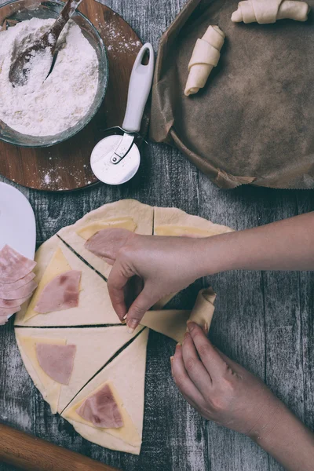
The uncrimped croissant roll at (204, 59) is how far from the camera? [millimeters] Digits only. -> 743
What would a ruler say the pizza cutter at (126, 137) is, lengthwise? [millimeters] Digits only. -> 197
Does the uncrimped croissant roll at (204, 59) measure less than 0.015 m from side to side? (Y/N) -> N
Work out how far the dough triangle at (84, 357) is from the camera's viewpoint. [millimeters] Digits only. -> 790
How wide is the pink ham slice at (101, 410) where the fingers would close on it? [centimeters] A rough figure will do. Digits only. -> 6
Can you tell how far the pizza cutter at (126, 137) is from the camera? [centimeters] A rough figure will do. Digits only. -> 76
